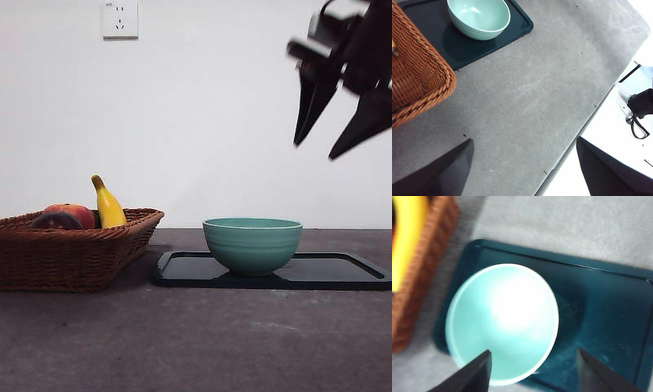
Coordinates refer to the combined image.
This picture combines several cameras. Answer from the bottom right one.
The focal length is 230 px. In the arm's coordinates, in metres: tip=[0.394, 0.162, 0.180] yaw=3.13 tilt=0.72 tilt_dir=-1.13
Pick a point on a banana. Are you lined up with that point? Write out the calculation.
Banana: pixel (404, 231)
Where the gripper would land if lowered straight down: (579, 361)
Error right in the image ≈ -0.204 m
Error up in the image ≈ 0.160 m
Image right, in the arm's axes = (cos(yaw), sin(yaw)) = (cos(3.13), sin(3.13)) = (-1.000, 0.012)
Image up, in the arm's axes = (-sin(yaw), cos(yaw)) = (-0.012, -1.000)
Move = error right × image right + error up × image up = -0.204 × (-1.000, 0.012) + 0.160 × (-0.012, -1.000) = (0.202, -0.162) m
Target = tip + move = (0.394, 0.162) + (0.202, -0.162) = (0.596, 0.000) m
Length of the move = √(0.202² + (-0.162)²) = 0.259 m
Lined up (within 0.02 m)? 0.259 ≥ 0.02, so no
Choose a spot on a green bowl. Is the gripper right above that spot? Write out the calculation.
Green bowl: pixel (502, 322)
Where the gripper would land if lowered straight down: (579, 361)
Error right in the image ≈ -0.095 m
Error up in the image ≈ 0.046 m
Image right, in the arm's axes = (cos(yaw), sin(yaw)) = (cos(3.13), sin(3.13)) = (-1.000, 0.012)
Image up, in the arm's axes = (-sin(yaw), cos(yaw)) = (-0.012, -1.000)
Move = error right × image right + error up × image up = -0.095 × (-1.000, 0.012) + 0.046 × (-0.012, -1.000) = (0.094, -0.047) m
Target = tip + move = (0.394, 0.162) + (0.094, -0.047) = (0.488, 0.115) m
Length of the move = √(0.094² + (-0.047)²) = 0.105 m
Lined up (within 0.02 m)? 0.105 ≥ 0.02, so no
